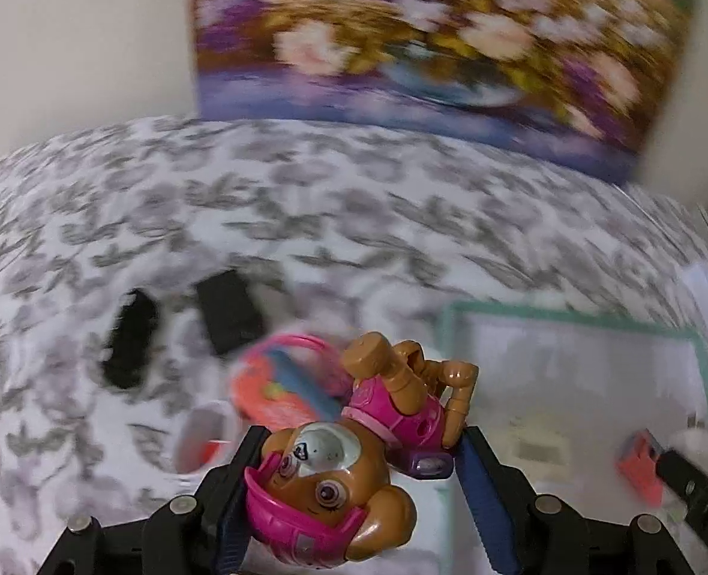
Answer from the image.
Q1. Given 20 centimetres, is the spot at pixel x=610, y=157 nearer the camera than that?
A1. No

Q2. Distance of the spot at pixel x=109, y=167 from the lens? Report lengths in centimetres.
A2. 37.5 centimetres

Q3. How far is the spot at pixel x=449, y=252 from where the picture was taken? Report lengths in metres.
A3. 0.310 metres

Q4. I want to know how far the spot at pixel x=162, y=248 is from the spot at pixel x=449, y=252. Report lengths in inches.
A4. 9.9 inches

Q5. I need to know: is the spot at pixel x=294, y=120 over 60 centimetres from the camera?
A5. No

